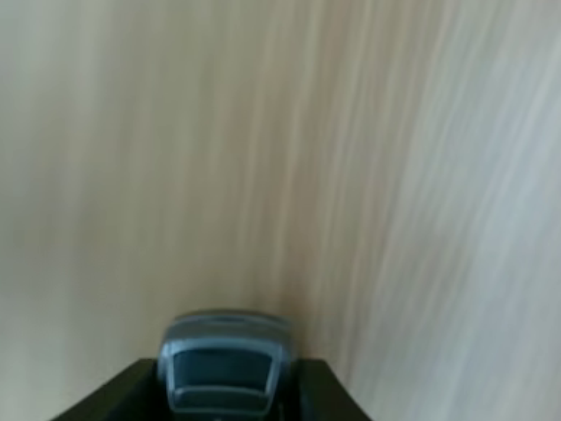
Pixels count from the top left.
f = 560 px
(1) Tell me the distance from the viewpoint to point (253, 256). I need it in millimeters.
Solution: about 120 millimeters
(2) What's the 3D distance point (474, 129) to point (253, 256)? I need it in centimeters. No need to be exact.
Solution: about 5 centimeters
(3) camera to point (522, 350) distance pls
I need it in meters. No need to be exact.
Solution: about 0.12 meters
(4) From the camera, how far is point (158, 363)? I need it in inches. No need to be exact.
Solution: about 4 inches
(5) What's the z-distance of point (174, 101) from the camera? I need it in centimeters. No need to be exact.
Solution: about 11 centimeters
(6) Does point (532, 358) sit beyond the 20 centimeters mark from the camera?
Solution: no
